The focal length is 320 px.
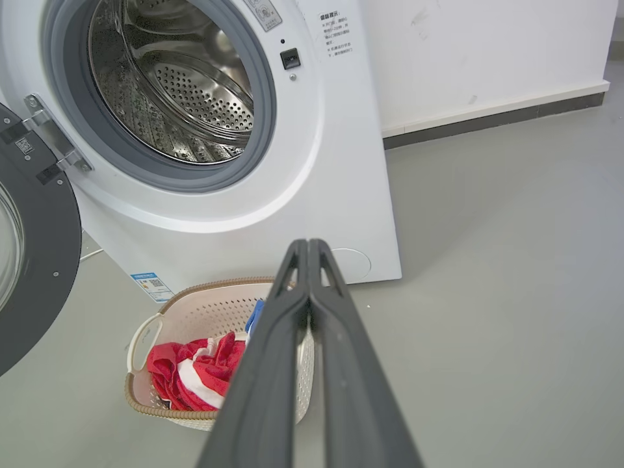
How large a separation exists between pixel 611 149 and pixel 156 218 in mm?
1098

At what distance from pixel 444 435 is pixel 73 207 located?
0.694 m

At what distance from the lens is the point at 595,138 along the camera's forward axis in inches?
33.77

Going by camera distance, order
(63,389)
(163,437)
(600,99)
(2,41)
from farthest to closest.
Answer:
(600,99), (63,389), (163,437), (2,41)

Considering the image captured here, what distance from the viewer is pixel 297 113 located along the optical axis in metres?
0.460

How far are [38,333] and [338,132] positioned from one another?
567mm

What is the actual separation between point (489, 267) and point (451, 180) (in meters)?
0.320

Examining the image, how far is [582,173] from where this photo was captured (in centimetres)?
78.2

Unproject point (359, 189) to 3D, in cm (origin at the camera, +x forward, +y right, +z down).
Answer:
(52.1, 7.5, -7.2)

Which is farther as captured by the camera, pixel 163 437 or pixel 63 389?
pixel 63 389

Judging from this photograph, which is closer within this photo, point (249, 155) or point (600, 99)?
point (249, 155)

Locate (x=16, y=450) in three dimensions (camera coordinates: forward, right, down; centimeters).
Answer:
(63.9, -63.1, 46.3)

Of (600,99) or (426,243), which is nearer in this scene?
(426,243)

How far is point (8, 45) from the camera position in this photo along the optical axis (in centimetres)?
42.3

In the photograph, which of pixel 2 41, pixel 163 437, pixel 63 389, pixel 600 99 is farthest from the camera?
pixel 600 99

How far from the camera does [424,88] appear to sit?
3.161 feet

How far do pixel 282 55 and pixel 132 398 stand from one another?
0.544m

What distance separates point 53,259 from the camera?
0.502 m

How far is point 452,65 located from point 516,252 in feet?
1.876

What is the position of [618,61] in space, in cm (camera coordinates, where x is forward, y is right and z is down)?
(111.1, 108.5, -61.2)

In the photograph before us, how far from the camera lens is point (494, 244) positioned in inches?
27.82

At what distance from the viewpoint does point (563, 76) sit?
2.993 ft

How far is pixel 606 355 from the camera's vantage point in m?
0.494
